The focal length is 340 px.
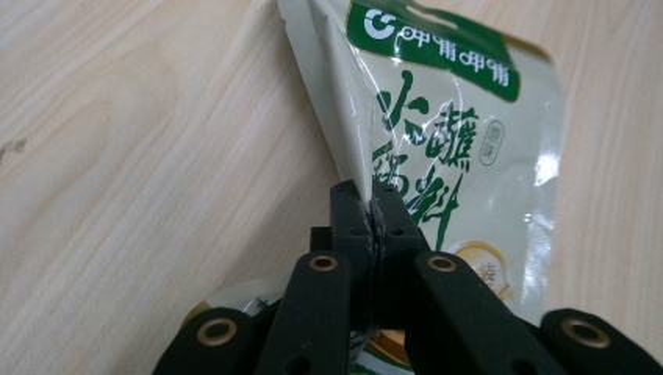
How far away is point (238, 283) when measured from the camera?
0.11 metres

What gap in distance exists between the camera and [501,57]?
148 mm

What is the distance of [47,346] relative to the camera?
0.10m

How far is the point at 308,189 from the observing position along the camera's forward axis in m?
0.13

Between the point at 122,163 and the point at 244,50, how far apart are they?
64 millimetres

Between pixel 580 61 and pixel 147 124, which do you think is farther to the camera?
pixel 580 61

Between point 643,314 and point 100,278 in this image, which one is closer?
point 100,278

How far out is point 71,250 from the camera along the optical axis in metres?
0.10

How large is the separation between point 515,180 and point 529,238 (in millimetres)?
25

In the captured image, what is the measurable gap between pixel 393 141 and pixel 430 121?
0.060 ft

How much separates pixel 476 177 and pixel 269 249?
0.08 metres

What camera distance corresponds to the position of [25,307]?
3.90 inches

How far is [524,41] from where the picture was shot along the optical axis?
16.6cm

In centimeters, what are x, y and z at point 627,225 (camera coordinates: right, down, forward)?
(13.3, 1.7, 15.2)

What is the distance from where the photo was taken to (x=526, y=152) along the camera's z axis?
0.14 m

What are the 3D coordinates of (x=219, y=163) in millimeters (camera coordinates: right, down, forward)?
(-40, -9, 122)
